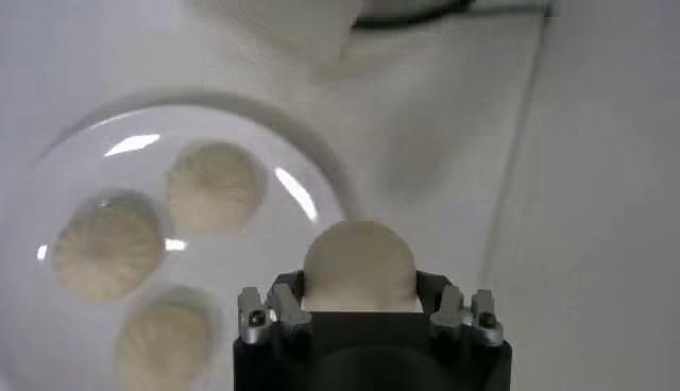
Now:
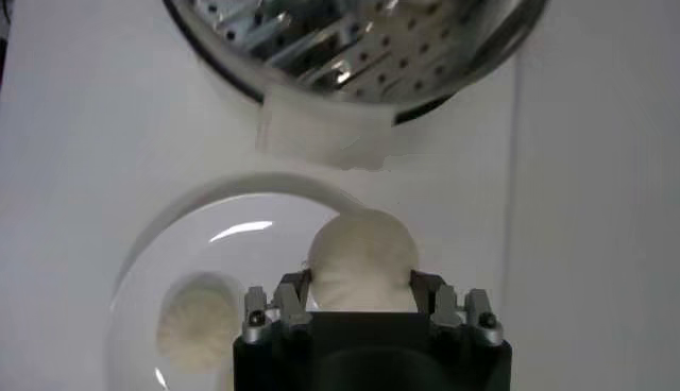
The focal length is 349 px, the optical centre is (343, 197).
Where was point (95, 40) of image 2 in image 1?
out of view
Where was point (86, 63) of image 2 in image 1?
out of view
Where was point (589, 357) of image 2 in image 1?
out of view
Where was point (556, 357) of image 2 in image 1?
out of view
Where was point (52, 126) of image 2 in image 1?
out of view
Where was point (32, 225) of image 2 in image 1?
out of view
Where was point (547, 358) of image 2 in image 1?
out of view
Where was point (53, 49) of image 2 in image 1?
out of view
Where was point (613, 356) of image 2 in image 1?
out of view
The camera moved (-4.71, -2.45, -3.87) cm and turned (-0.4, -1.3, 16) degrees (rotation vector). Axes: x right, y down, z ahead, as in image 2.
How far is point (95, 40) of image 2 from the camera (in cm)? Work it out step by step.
In image 1: out of view, so can't triangulate
Depth: about 38.5 cm
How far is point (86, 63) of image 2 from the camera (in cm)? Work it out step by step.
In image 1: out of view, so can't triangulate
Depth: about 38.3 cm
